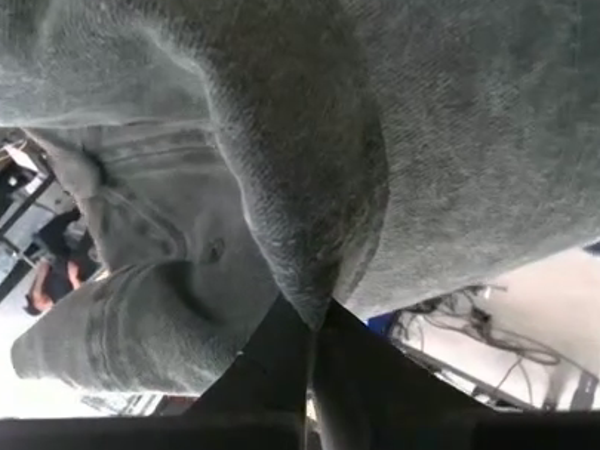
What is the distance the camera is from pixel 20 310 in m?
4.454

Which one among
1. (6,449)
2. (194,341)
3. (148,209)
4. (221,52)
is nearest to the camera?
(6,449)

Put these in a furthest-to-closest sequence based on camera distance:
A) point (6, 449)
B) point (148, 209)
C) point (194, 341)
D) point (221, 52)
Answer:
1. point (148, 209)
2. point (194, 341)
3. point (221, 52)
4. point (6, 449)

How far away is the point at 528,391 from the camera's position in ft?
8.231

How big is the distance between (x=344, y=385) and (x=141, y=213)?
0.353ft

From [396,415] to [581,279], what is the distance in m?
2.439

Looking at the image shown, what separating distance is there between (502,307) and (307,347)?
2737 millimetres

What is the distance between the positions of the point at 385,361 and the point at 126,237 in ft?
0.369

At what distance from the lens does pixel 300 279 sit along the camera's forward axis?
104 mm

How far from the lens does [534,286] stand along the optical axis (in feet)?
7.802

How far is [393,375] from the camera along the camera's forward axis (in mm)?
69

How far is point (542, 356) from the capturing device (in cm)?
253.8

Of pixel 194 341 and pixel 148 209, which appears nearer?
pixel 194 341

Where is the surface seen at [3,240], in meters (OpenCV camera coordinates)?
(-2.935, 0.154, 4.475)

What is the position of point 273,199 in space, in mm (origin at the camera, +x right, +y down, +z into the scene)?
(-6, -5, 98)

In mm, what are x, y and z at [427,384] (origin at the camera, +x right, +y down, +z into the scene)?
(17, 21, 66)

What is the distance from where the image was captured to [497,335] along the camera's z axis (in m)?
2.707

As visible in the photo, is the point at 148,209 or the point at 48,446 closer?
the point at 48,446

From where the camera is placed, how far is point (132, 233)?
158 millimetres

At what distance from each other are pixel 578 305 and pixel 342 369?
252.6 cm

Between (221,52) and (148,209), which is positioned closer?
(221,52)

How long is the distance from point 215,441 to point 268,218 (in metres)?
0.066

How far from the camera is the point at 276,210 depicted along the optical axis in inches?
3.88
